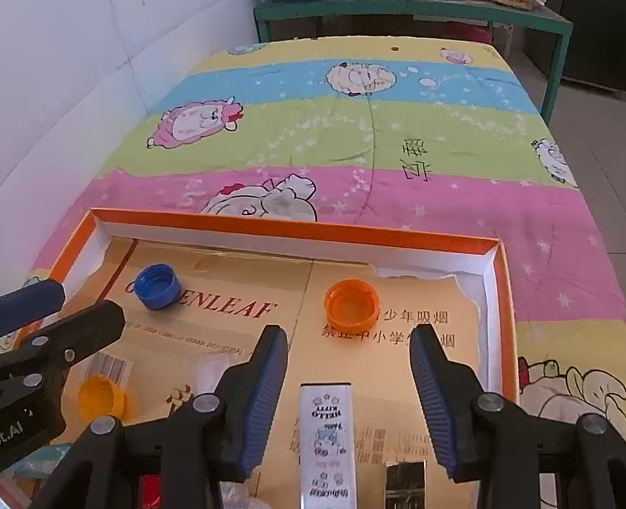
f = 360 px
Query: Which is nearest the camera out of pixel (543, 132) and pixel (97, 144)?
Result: pixel (543, 132)
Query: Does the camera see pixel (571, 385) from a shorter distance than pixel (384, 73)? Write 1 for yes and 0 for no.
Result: 1
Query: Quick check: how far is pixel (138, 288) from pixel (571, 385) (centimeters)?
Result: 27.5
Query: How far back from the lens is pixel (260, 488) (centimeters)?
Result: 14.8
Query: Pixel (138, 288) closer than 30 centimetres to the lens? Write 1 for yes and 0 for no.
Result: 1
